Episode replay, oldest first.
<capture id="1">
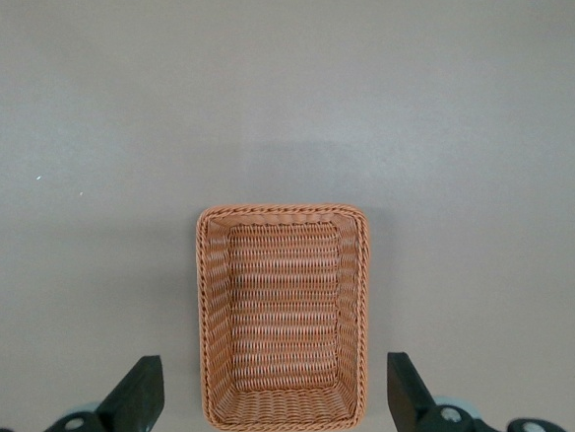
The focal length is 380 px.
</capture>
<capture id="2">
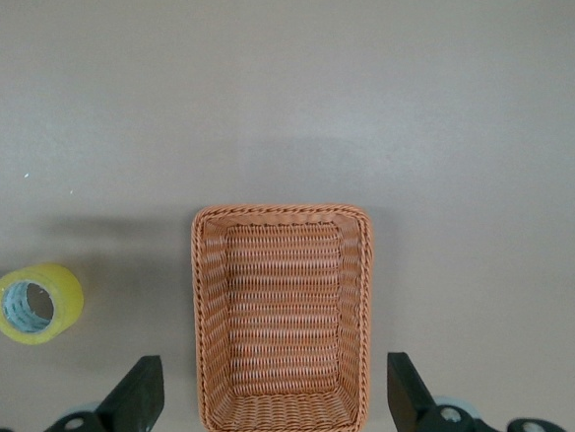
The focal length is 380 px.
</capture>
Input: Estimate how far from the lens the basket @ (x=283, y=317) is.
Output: about 57.8cm
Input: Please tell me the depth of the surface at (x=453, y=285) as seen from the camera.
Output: about 56.9cm
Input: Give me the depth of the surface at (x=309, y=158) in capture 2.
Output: about 55.7cm
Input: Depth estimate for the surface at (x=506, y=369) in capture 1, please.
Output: about 59.9cm
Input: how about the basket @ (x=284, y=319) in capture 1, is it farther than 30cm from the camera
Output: yes
